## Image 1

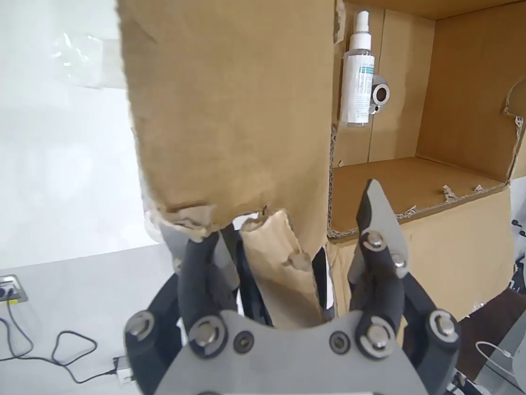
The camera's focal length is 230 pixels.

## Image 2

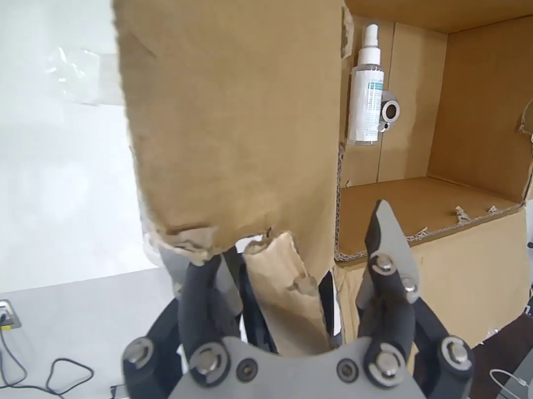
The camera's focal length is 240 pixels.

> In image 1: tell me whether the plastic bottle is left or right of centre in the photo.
Right
